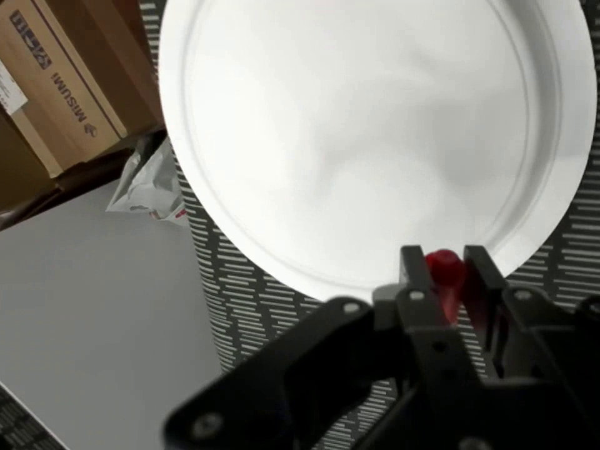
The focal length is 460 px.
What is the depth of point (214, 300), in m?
0.378
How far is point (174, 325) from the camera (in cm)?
91.5
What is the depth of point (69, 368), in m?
0.738
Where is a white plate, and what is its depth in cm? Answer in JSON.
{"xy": [381, 119], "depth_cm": 26.5}
